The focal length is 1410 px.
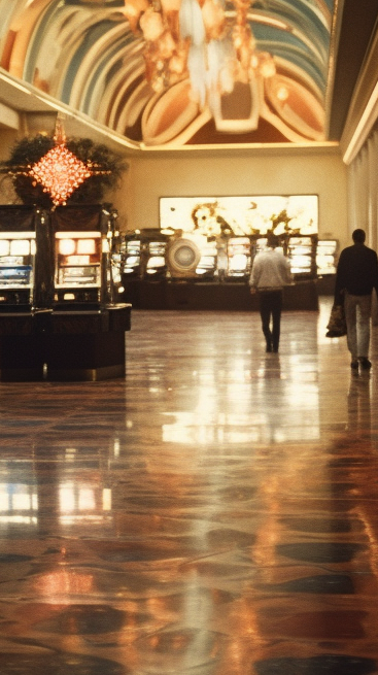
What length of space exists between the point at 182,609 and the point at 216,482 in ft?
8.25

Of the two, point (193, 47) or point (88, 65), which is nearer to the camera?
point (193, 47)

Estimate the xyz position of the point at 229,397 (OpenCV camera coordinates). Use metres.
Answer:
(0.32, 0.47, 11.31)

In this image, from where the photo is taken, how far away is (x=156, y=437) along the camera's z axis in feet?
29.0

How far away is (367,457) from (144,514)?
82.7 inches

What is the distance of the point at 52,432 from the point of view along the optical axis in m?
9.21

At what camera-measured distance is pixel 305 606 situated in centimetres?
460

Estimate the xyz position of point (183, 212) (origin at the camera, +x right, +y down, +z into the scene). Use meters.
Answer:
(-0.14, -3.56, 40.32)

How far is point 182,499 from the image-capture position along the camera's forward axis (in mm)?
6593

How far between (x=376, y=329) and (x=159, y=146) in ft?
65.7

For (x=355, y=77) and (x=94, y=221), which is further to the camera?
(x=355, y=77)

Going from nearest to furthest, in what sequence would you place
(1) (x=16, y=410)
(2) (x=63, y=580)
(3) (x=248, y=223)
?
(2) (x=63, y=580), (1) (x=16, y=410), (3) (x=248, y=223)

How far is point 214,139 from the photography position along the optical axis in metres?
40.3

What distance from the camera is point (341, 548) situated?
5.49 metres

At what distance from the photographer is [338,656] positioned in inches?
159

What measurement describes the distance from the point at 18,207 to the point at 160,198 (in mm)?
25979

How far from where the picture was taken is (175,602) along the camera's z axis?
465 centimetres

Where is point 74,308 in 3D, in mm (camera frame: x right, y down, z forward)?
(-1070, -270, 13247)

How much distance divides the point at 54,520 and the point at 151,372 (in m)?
7.84

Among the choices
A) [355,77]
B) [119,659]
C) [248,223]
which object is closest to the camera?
[119,659]

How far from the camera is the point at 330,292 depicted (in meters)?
35.3

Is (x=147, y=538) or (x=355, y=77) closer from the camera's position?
(x=147, y=538)

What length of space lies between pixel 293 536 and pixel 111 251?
942 centimetres
